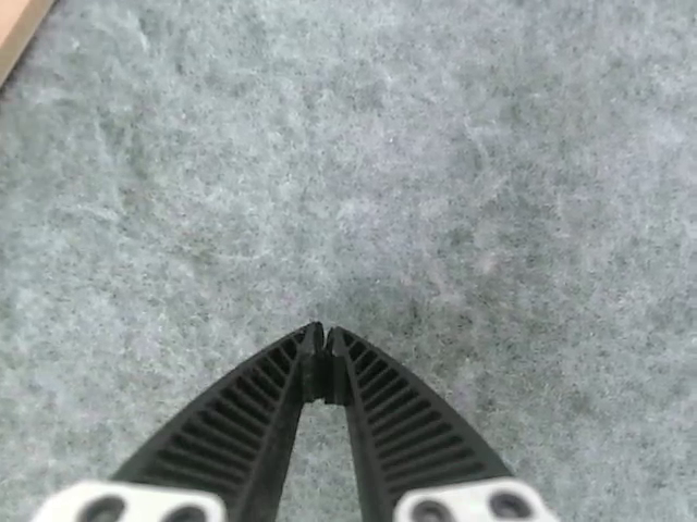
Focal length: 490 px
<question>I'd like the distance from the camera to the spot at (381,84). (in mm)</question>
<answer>166 millimetres.</answer>
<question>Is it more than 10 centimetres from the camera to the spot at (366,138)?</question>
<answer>Yes.</answer>
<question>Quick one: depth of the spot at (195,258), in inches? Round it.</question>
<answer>6 inches.</answer>
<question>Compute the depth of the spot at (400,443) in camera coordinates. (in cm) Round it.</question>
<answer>9 centimetres.</answer>
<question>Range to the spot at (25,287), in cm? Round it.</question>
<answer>14 centimetres.</answer>
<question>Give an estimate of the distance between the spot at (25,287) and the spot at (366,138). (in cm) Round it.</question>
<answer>11 centimetres.</answer>
